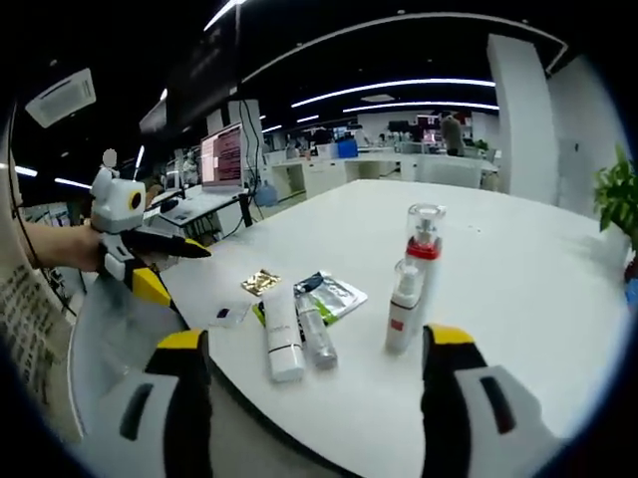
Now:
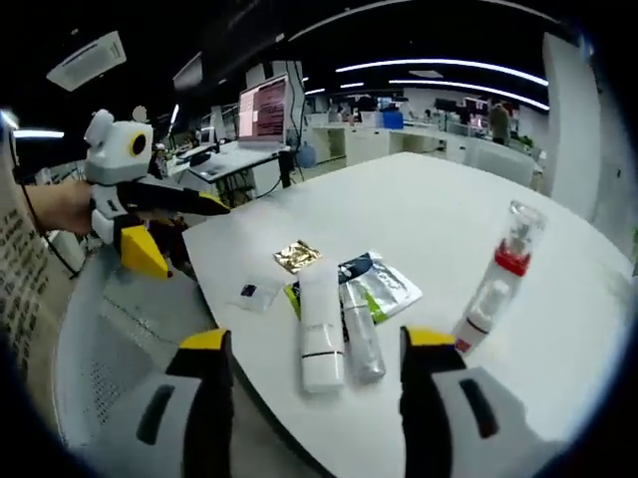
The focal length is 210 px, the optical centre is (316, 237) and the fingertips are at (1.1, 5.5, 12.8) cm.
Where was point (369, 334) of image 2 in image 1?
[318, 329]
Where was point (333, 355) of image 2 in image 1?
[290, 347]
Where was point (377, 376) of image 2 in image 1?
[330, 360]
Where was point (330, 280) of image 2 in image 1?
[287, 295]
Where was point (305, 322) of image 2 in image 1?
[268, 327]
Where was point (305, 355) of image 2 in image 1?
[270, 350]
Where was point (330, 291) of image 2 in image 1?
[287, 302]
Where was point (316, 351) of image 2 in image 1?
[278, 346]
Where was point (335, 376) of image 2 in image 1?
[294, 363]
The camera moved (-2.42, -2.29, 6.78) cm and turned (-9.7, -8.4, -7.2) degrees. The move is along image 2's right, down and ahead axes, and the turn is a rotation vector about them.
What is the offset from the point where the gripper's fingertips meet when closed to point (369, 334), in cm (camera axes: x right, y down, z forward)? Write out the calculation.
In image 1: (318, 329)
Lens distortion: small
Corrected for the turn = (318, 329) rotated by (9.7, 8.4, 7.2) degrees = (339, 291)
Parallax in y = 291 - 334 = -43 px
Pixels from centre = 291 - 237 = 54 px
Depth = (focal length * move down - pixels from centre * move ahead) / parallax = (210 * (-2.29) - 54 * 6.78) / (-43) = (-480.9 - 366.12) / (-43) = -847.02 / (-43) = 19.7 cm
Right of the camera ≈ 5.6 cm
Down from the camera ≈ 10.1 cm
From the fingertips = (right, down, depth) - fingertips = (5.6, 10.1, 19.7) - (1.1, 5.5, 12.8) = (4.5, 4.6, 6.9) cm
Would the fingertips close on that exact spot? no
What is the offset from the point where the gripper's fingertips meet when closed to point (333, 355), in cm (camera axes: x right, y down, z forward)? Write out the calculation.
In image 1: (290, 347)
Lens distortion: large, but it mostly cancels out here
Corrected for the turn = (290, 347) rotated by (9.7, 8.4, 7.2) degrees = (311, 302)
Parallax in y = 302 - 355 = -53 px
Pixels from centre = 302 - 237 = 65 px
Depth = (focal length * move down - pixels from centre * move ahead) / parallax = (210 * (-2.29) - 65 * 6.78) / (-53) = (-480.9 - 440.7) / (-53) = -921.6 / (-53) = 17.4 cm
Right of the camera ≈ 1.6 cm
Down from the camera ≈ 11.1 cm
From the fingertips = (right, down, depth) - fingertips = (1.6, 11.1, 17.4) - (1.1, 5.5, 12.8) = (0.5, 5.6, 4.6) cm
Would the fingertips close on that exact spot? no
